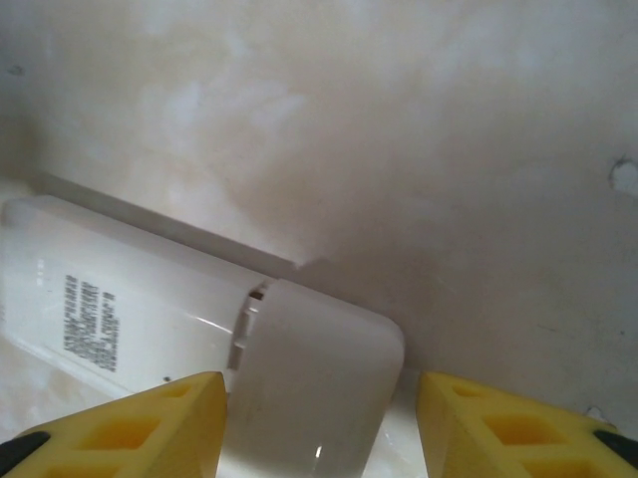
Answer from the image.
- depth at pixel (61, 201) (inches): 5.0
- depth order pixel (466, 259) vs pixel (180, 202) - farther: pixel (180, 202)
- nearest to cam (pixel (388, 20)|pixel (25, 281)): pixel (388, 20)
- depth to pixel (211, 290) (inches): 3.8
